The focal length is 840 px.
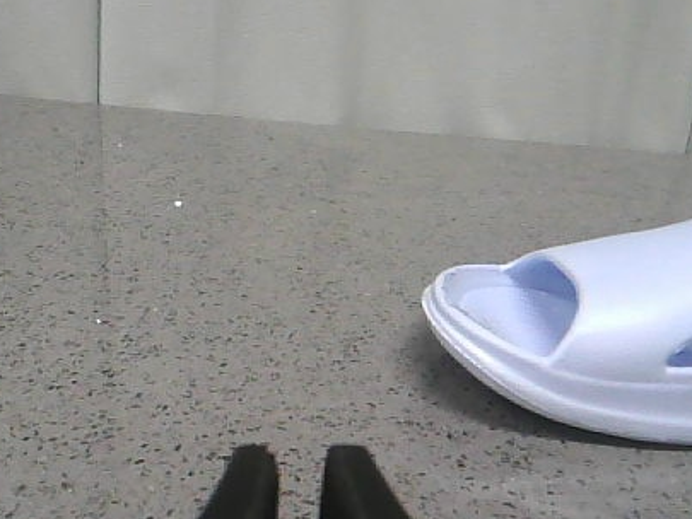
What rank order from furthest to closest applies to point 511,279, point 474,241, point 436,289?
point 474,241, point 511,279, point 436,289

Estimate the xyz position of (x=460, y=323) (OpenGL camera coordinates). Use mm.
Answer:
(38, -21, -283)

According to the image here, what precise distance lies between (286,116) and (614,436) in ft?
1.296

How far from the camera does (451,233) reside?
449 millimetres

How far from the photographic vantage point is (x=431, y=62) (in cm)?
61.6

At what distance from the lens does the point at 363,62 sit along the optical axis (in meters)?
0.614

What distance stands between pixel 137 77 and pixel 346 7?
0.157 metres

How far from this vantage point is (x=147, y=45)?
1.947 ft

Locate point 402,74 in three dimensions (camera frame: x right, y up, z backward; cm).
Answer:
(4.1, 13.5, -61.9)

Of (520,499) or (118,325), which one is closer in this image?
(520,499)

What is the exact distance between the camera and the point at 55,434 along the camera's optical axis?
25.6cm

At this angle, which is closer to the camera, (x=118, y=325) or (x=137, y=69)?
(x=118, y=325)

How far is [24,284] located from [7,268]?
0.057 feet

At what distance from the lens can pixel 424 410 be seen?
290 millimetres

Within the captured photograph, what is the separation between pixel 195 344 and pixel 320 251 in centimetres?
10.9

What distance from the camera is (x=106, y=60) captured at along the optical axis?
0.597 m

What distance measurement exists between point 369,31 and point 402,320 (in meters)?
0.316

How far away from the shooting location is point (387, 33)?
1.991ft

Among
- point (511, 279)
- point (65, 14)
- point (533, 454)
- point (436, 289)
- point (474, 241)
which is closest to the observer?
point (533, 454)

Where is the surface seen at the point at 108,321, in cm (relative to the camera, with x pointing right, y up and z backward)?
(-9.2, -2.4, -32.3)

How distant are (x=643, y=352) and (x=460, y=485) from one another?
0.074 meters

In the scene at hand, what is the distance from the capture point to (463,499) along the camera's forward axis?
0.821ft

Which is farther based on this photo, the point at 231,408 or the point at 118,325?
the point at 118,325
